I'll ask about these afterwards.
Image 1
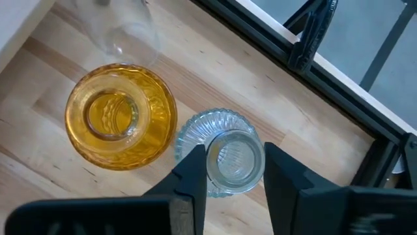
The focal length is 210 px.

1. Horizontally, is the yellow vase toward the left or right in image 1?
left
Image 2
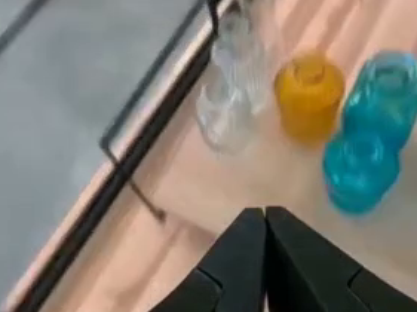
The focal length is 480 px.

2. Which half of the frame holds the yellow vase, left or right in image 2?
right
